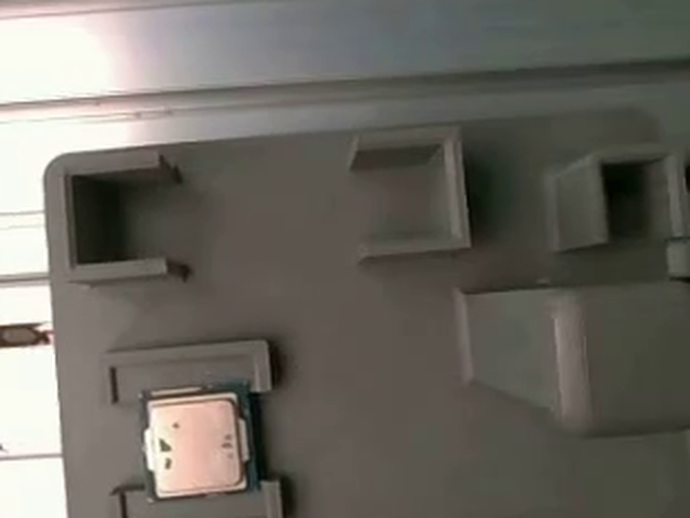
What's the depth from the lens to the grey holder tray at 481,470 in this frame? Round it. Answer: Its depth is about 12 inches.
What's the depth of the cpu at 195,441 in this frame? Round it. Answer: Its depth is about 11 inches.
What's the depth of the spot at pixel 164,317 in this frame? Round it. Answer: Its depth is about 12 inches.
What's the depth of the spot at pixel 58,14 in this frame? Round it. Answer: Its depth is about 12 inches.
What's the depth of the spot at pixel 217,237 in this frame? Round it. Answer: Its depth is about 12 inches.
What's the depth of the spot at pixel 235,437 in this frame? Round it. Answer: Its depth is about 11 inches.
